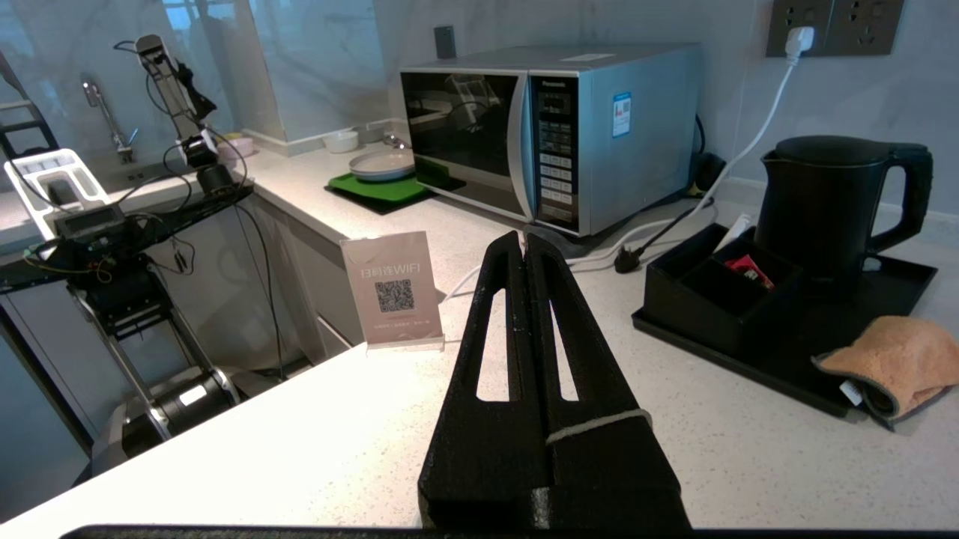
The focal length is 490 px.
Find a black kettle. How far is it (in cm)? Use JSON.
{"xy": [827, 171], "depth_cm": 55.5}
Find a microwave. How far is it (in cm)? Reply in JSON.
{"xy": [554, 126], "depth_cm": 73.9}
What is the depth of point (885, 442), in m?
0.441
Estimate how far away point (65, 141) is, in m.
1.639
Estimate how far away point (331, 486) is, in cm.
45.8
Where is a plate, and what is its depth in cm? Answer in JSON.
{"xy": [384, 165], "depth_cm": 119.3}
